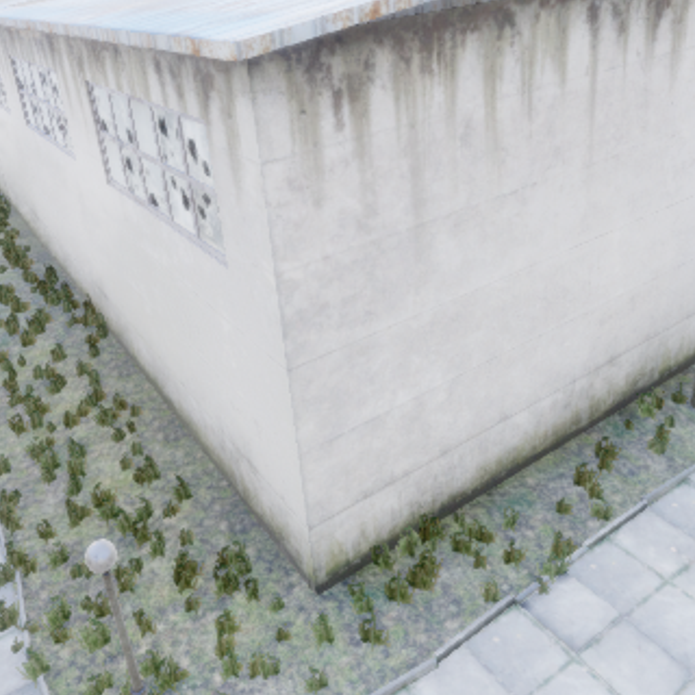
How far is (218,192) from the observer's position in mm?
8805

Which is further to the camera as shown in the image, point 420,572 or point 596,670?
point 420,572

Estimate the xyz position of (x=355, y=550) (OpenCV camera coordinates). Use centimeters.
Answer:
(7, 296, 1118)

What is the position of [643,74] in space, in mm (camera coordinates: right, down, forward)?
(4682, -4357, 10816)

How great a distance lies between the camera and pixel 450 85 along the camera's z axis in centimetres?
865

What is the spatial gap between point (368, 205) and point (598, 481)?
694 cm

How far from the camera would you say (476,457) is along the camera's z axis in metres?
12.1

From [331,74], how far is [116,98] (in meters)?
33.3

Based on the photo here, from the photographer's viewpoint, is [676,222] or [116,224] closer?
[676,222]

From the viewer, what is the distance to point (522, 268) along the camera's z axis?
10.9 m

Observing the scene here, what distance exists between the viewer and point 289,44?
649 centimetres

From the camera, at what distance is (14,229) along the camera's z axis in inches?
982

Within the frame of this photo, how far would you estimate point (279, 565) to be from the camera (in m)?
11.6

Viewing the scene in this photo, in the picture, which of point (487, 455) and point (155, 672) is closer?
point (155, 672)

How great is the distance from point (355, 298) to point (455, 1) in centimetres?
395

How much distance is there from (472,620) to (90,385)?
32.4 ft

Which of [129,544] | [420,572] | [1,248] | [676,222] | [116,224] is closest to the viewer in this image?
[420,572]

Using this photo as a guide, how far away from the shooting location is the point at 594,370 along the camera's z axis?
43.3ft

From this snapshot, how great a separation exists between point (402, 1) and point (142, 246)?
755 cm

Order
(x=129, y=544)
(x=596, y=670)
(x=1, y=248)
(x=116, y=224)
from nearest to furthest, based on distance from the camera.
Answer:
(x=596, y=670)
(x=129, y=544)
(x=116, y=224)
(x=1, y=248)

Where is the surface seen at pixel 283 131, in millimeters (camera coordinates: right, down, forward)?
(-729, -2453, 7520)

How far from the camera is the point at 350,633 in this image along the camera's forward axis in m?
10.5

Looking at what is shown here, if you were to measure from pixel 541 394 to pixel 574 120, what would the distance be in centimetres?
471
